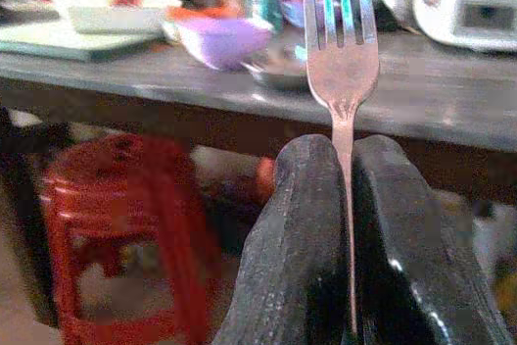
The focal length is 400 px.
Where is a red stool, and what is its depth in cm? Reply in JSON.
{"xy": [121, 190], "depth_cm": 82.5}
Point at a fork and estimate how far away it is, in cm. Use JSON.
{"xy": [344, 68], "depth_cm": 11.8}
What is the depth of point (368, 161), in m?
0.082
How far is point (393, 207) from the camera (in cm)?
6.6
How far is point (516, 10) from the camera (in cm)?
72.1
